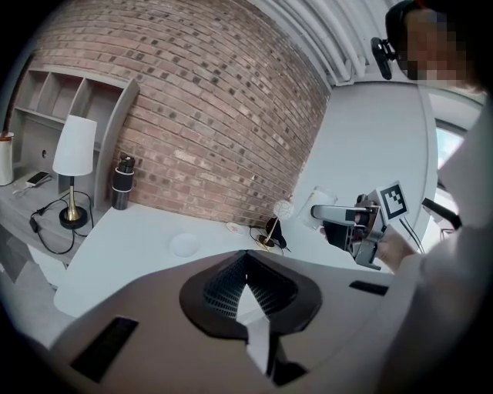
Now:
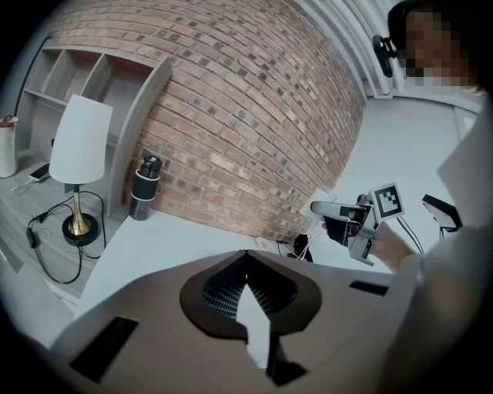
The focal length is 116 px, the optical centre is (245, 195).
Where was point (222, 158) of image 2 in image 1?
[184, 153]
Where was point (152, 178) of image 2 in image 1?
[128, 172]
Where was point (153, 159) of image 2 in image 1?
[128, 158]
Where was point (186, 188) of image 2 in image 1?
[157, 181]
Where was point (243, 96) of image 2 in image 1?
[198, 100]
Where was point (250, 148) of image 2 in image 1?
[208, 142]
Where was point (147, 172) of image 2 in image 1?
[124, 168]
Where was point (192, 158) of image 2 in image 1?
[160, 155]
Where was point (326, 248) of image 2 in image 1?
[298, 229]
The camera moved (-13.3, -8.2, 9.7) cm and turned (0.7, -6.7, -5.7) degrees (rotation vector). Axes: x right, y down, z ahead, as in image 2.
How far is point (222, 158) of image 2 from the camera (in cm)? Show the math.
Same point in image 1: (184, 153)
Lens distortion: too large to triangulate
Depth by eye ≈ 51.5 cm
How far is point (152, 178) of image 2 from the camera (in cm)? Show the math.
Same point in image 1: (128, 172)
Lens distortion: too large to triangulate
Depth by eye ≈ 34.4 cm
